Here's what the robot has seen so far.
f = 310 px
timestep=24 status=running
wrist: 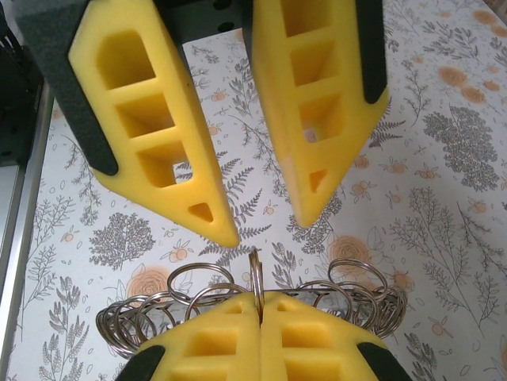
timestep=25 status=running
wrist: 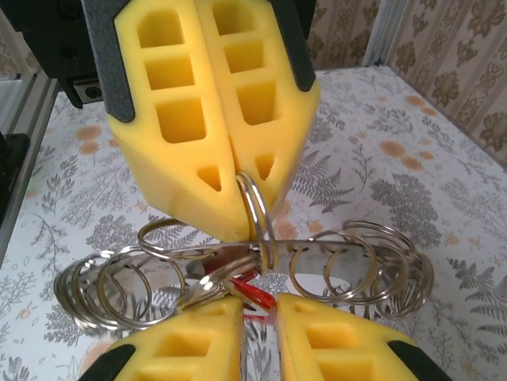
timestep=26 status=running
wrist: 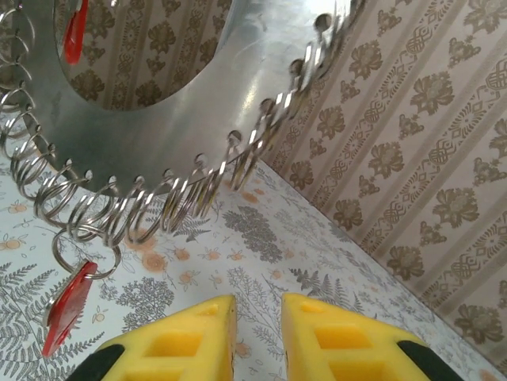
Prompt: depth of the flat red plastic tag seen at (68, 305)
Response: ~107 mm

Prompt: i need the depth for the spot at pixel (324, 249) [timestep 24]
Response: ~310 mm

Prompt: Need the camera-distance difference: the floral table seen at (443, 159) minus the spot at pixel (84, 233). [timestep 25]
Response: ~129 mm

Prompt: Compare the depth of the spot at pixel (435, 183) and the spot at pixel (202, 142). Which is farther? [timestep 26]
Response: the spot at pixel (435, 183)

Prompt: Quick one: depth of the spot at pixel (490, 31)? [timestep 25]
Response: ~516 mm

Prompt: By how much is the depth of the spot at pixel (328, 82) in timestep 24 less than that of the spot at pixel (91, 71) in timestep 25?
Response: 43 mm

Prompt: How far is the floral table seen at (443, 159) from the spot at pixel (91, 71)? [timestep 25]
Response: ~531 mm

